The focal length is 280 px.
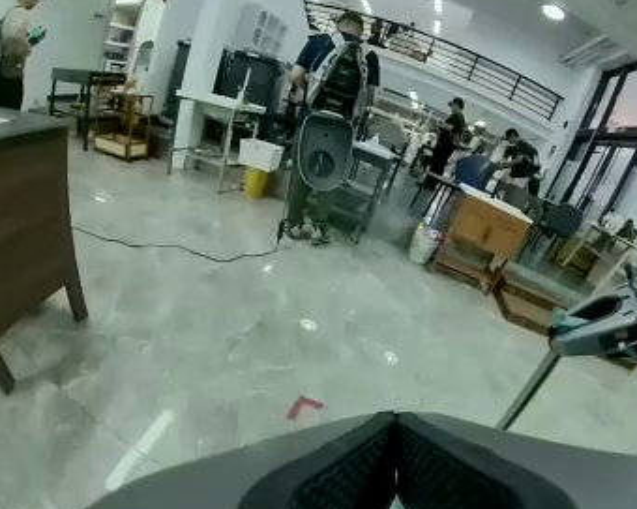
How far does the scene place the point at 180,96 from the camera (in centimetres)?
237.5

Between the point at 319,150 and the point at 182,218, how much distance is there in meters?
1.03

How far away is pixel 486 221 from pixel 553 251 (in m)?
2.20

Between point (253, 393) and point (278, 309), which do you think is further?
point (278, 309)

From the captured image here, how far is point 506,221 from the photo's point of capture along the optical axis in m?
1.85

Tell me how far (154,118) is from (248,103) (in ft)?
4.07

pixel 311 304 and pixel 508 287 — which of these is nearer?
pixel 311 304

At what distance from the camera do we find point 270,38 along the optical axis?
3800 millimetres

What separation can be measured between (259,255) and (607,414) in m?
2.46

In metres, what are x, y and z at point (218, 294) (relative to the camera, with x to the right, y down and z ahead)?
(-0.486, 0.187, 1.376)

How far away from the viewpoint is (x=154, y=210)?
6.463 ft

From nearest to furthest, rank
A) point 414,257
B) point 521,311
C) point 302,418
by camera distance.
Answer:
1. point 302,418
2. point 521,311
3. point 414,257

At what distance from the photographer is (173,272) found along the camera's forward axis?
1440mm

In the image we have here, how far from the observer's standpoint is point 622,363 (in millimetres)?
1500

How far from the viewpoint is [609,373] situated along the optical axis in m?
1.39

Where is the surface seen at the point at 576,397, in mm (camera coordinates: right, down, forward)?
(1526, 871, 1137)

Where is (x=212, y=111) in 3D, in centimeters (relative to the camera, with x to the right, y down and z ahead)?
(-96.7, -125.9, 243.6)

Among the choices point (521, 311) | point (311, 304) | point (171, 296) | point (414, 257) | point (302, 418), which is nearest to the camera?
point (302, 418)

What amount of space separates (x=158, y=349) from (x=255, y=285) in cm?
60.0

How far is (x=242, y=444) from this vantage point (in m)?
0.78

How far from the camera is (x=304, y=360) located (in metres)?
1.14

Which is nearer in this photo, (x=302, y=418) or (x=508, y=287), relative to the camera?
(x=302, y=418)

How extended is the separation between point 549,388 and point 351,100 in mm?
2185
